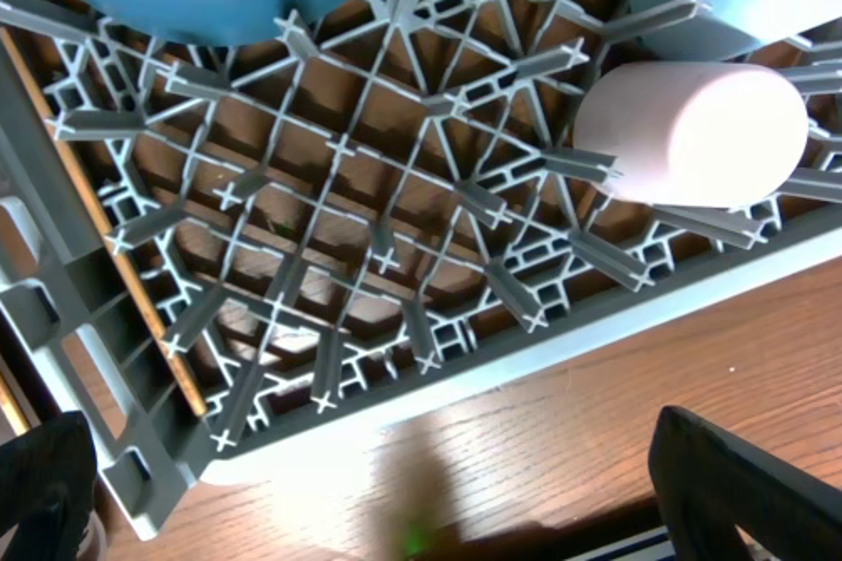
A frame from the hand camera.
Q1. to reach the white cup at (698, 124) the gripper should move how much each direction in its frame
A1. 129 mm right / 30 mm up / 148 mm forward

